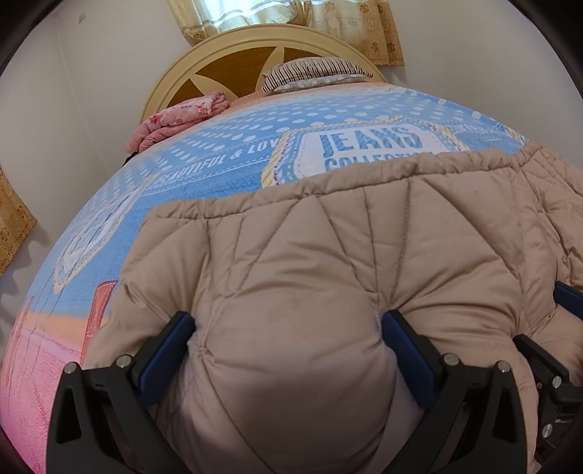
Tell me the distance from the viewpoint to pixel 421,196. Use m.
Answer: 0.111 metres
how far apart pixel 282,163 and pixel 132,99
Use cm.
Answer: 183.0 centimetres
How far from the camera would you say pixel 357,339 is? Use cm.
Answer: 8.5 centimetres
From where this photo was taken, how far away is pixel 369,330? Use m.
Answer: 0.089 metres
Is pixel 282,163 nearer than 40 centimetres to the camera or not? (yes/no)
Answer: yes
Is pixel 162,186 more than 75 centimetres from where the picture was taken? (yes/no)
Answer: no
